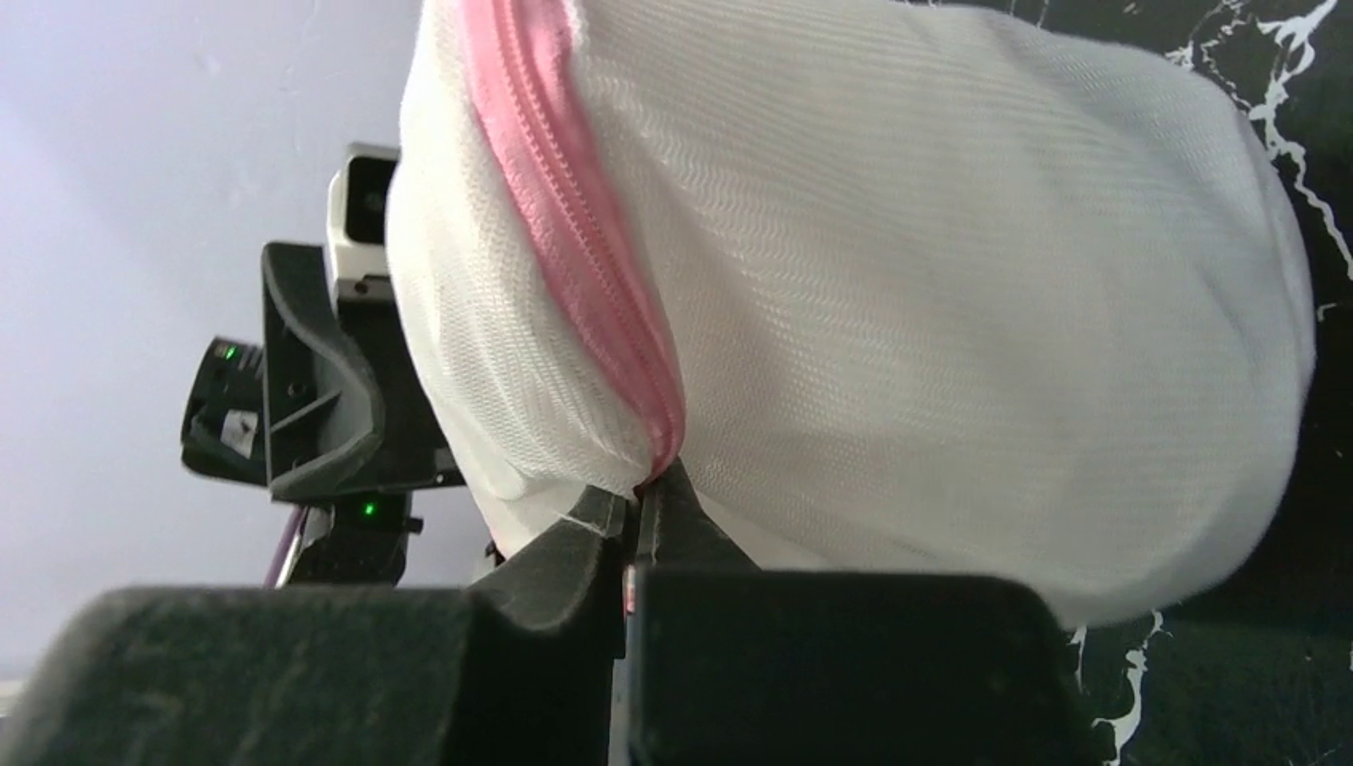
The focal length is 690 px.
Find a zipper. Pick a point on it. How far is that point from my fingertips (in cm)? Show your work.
Where the fingertips would meet: at (641, 472), depth ≈ 14.9 cm
Zipper: at (533, 59), depth ≈ 10.3 cm
Ahead = object depth − fingertip depth = 10.3 − 14.9 = -4.6 cm
Right of the fingertips ≈ -1.4 cm
Down from the fingertips ≈ -6.7 cm
Total distance = √(ahead² + right² + down²) = √((-4.6)² + (-1.4)² + (-6.7)²) = 8.2 cm
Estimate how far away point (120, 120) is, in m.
0.610
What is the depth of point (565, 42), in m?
0.105
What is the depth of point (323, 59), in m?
0.647
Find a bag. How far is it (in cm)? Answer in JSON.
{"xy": [862, 248], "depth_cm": 12.9}
